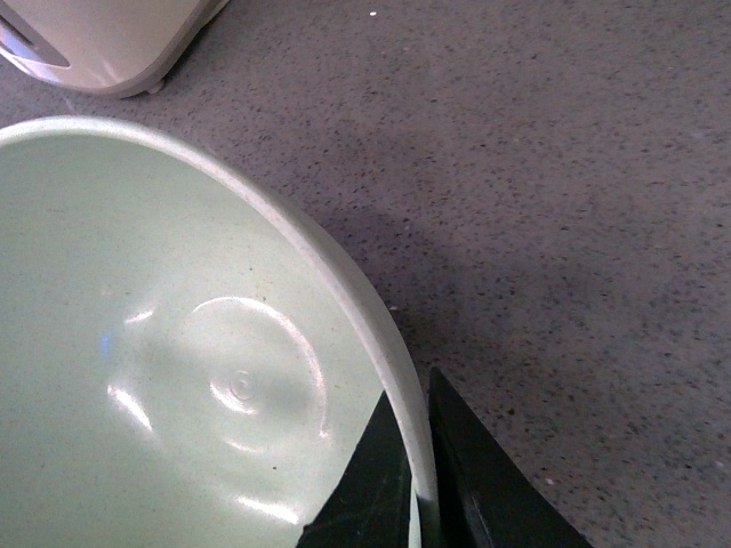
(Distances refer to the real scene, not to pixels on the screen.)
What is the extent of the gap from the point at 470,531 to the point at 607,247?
179 millimetres

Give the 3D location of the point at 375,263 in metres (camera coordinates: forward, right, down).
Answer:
(0.231, 0.005, -0.008)

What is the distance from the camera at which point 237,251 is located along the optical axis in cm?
12.9

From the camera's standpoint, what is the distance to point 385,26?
285mm

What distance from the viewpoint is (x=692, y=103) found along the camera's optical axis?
0.717ft

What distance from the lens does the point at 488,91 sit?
0.820 ft

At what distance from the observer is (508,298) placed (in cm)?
20.8

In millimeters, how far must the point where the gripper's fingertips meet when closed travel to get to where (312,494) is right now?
60

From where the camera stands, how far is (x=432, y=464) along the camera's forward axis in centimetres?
7.5

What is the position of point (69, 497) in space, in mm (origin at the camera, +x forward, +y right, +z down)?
(138, -91, 67)

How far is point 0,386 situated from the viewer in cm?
13.4

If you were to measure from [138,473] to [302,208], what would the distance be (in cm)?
15.4

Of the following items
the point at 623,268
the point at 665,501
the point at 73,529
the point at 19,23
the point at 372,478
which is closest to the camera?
the point at 372,478

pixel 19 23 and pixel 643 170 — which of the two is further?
pixel 19 23

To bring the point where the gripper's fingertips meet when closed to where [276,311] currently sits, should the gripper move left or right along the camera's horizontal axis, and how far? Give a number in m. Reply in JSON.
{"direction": "left", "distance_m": 0.035}

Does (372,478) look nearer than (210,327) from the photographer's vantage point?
Yes

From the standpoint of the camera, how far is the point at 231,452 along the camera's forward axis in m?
0.146

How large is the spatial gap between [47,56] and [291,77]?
0.151 meters

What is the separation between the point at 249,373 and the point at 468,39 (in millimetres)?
231

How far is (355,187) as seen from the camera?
0.819 ft

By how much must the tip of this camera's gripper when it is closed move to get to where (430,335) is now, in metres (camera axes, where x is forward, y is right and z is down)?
(0.112, 0.022, 0.003)

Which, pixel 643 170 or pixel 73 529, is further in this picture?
pixel 643 170

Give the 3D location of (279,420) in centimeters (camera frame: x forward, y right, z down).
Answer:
(14.2, -2.7, 4.4)

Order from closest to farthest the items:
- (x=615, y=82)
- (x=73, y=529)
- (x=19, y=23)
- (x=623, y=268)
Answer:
(x=73, y=529) < (x=623, y=268) < (x=615, y=82) < (x=19, y=23)

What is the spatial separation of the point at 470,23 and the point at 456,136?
81 mm

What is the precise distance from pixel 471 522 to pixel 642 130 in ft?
0.740

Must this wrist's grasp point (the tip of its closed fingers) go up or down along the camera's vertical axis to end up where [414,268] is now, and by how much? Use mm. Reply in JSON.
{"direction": "up", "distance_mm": 28}
